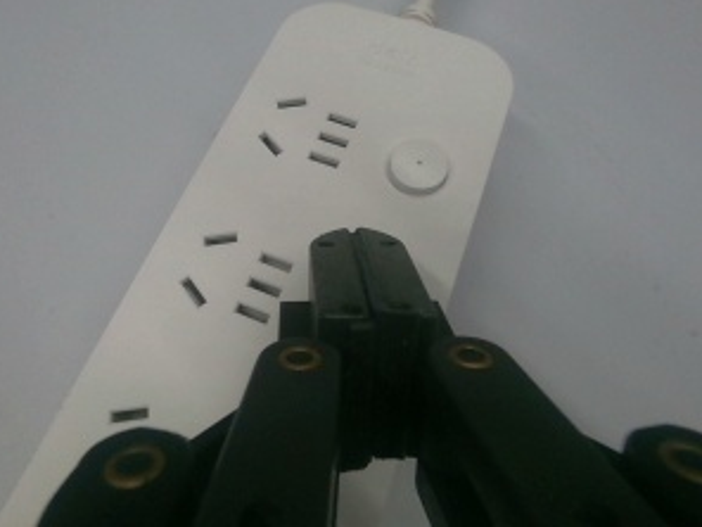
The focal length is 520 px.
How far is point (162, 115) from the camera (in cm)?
17.4
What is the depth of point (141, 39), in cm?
18.9
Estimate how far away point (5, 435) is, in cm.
13.3
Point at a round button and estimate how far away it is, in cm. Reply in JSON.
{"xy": [416, 169], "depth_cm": 12.4}
